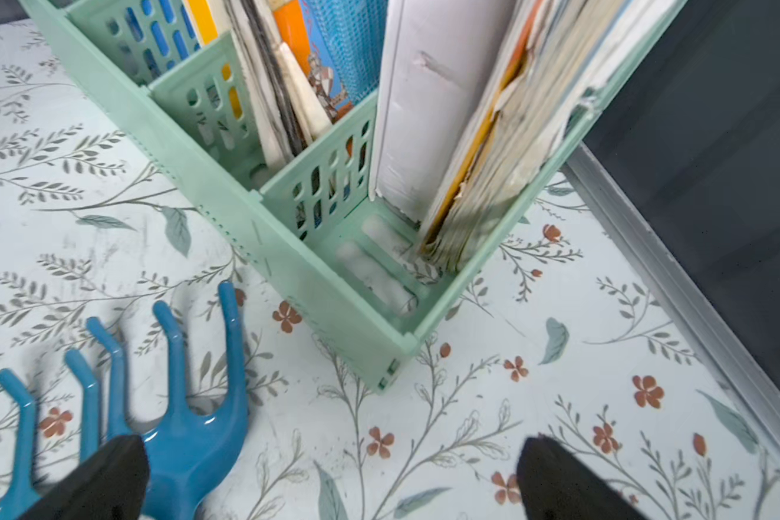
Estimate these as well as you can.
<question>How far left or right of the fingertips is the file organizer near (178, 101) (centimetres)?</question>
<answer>My estimate is 8.6 centimetres left.</answer>
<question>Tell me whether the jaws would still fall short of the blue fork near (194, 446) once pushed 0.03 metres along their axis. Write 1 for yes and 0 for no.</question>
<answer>1</answer>
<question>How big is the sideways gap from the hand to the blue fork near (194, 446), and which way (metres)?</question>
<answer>It's 0.072 metres left.</answer>
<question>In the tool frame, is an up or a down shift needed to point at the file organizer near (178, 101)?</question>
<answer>Go up.</answer>
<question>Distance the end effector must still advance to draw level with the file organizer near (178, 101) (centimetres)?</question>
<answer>Looks like 15.4 centimetres.</answer>
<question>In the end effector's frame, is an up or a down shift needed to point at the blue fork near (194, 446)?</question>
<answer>The gripper should go down.</answer>
